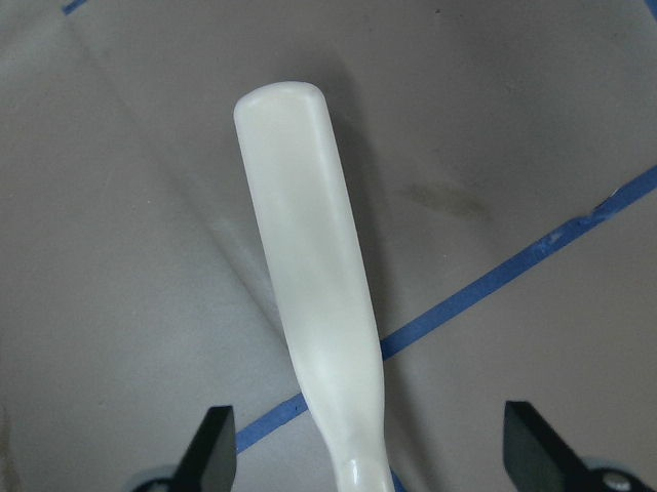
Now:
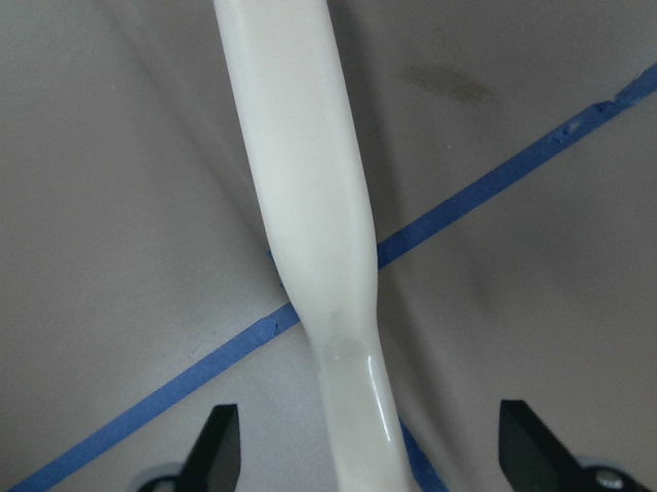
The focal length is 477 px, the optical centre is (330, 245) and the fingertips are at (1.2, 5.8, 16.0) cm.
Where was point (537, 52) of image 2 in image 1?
[523, 173]
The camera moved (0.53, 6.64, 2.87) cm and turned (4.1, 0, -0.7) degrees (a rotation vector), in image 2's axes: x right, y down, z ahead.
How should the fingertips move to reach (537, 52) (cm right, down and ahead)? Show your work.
Same point in image 1: (523, 173)
Lens distortion: small
Corrected for the turn = (523, 173) rotated by (-4.1, 0, 0.7) degrees = (522, 210)
Parallax in y = 210 − 52 = 158 px
Pixels from centre = 210 − 245 = -35 px
Depth = (focal length × move down − pixels from centre × move ahead) / parallax = (477 × 6.64 − (-35) × 2.87) / 158 = (3167.28 − (-100.45)) / 158 = 3267.73 / 158 = 20.7 cm
Right of the camera = (x − centre x) × depth / focal length = (537 − 330) × 20.7 / 477 = 9.0 cm
Down from the camera = (y − centre y) × depth / focal length = (52 − 245) × 20.7 / 477 = -8.4 cm
From the fingertips = (right, down, depth) − fingertips = (9.0, -8.4, 20.7) − (1.2, 5.8, 16.0) = (7.8, -14.2, 4.7) cm
Between the fingers? no
